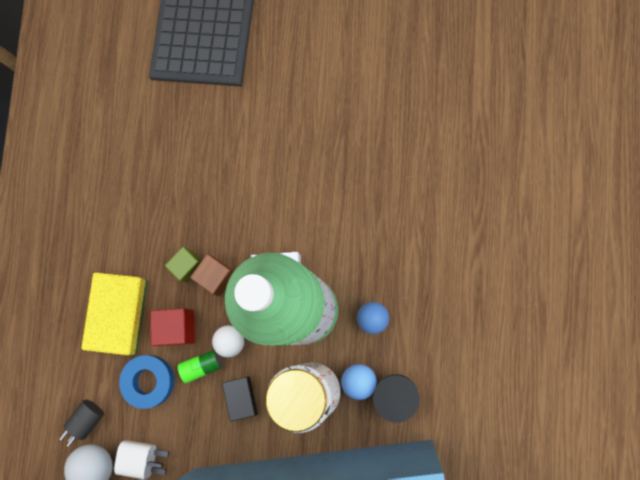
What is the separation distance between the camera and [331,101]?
0.913 metres

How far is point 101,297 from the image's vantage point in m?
0.881

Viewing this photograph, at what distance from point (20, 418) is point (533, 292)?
2.243ft

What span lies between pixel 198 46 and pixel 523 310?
0.554 metres

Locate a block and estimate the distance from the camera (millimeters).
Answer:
(212, 275), 858 millimeters

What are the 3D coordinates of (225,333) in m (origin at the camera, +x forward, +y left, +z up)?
(0.845, 0.117, -0.116)

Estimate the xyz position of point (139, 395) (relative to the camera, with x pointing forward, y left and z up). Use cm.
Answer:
(86.5, 22.9, -19.7)

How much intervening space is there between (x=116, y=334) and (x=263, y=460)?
246 millimetres

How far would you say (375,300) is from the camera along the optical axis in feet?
2.843

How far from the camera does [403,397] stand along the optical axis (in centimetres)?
80.7

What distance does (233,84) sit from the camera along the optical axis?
924mm

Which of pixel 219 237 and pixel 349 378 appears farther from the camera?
pixel 219 237

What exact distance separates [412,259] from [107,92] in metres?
0.483

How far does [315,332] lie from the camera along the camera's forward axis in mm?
734

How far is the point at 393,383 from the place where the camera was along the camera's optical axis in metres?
0.811

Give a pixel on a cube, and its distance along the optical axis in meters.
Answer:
[172,327], 0.847 meters

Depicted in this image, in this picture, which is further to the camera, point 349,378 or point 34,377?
point 34,377

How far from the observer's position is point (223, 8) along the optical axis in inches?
36.76

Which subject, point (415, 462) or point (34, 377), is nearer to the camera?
point (415, 462)
